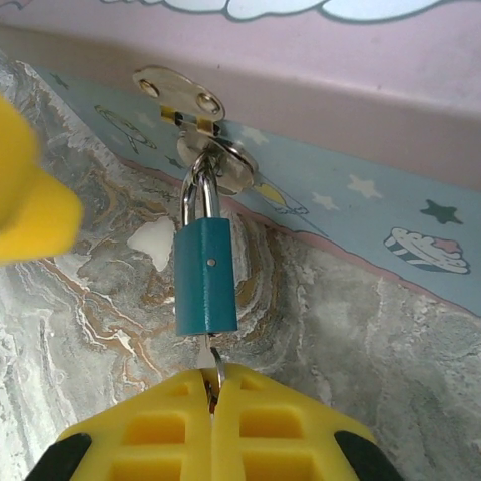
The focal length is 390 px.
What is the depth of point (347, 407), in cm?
10.0
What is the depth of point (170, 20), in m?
0.069
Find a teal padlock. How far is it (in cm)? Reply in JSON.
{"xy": [203, 271], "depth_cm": 8.2}
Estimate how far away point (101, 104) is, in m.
0.112
